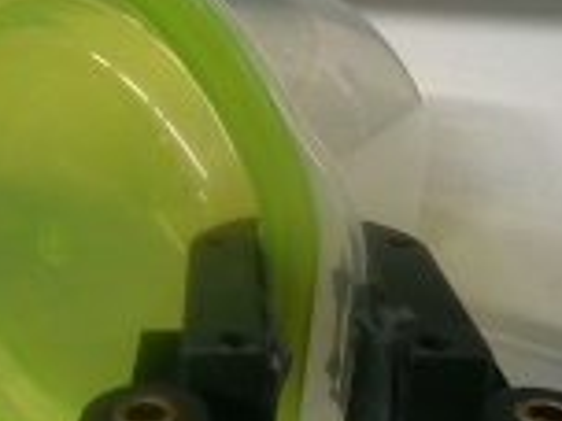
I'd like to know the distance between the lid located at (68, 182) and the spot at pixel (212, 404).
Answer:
Roughly 7.0 cm
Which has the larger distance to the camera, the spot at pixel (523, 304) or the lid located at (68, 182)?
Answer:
The spot at pixel (523, 304)
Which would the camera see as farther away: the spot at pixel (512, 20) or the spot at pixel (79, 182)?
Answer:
The spot at pixel (512, 20)
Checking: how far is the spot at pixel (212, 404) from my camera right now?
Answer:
Roughly 7.6 cm
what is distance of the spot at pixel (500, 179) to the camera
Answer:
Roughly 18.5 cm
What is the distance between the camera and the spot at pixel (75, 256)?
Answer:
Roughly 14.2 cm
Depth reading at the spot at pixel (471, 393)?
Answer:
Roughly 7.7 cm
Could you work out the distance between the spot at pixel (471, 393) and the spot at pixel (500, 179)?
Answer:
Roughly 11.5 cm
